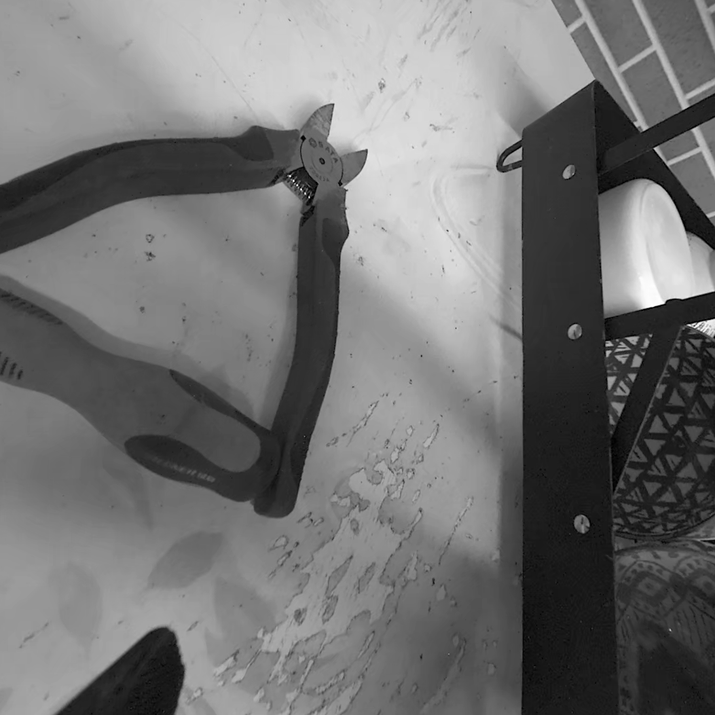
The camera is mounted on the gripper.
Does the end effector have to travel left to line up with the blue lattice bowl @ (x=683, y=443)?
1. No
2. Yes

1

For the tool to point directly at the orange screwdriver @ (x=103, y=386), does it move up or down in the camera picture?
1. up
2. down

1

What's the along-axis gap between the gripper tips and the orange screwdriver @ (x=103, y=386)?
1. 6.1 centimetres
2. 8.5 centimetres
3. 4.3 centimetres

1

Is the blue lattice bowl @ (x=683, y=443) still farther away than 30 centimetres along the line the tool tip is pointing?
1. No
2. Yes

1

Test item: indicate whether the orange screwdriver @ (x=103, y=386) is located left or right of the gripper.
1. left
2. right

1

